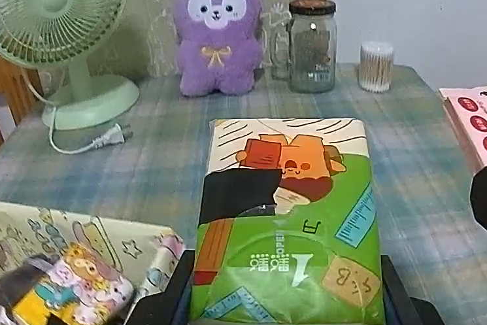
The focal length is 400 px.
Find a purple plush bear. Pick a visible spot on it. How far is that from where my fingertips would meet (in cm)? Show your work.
Where the fingertips would meet: pixel (281, 262), depth ≈ 13.1 cm
Purple plush bear: pixel (214, 17), depth ≈ 57.6 cm
Forward = object depth − fingertip depth = 57.6 − 13.1 = 44.5 cm
Right of the fingertips ≈ -10.2 cm
Down from the fingertips ≈ -24.5 cm
Straight-line distance = √(forward² + right² + down²) = √(44.5² + (-10.2)² + (-24.5)²) = 51.8 cm
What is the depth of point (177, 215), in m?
0.397
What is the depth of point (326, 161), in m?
0.123
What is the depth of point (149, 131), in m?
0.536
